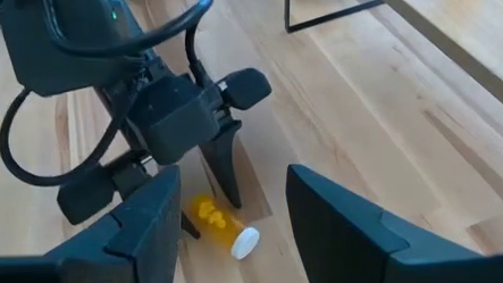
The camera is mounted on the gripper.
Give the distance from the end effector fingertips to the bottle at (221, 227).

216 mm

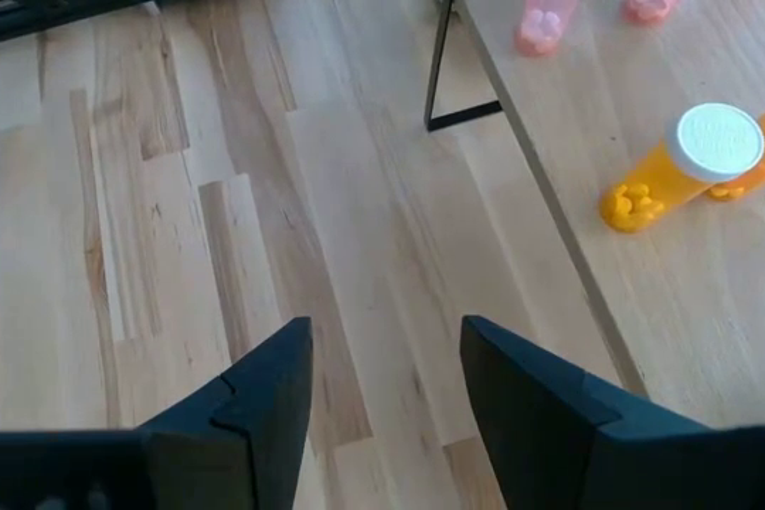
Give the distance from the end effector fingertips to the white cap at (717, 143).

127 mm

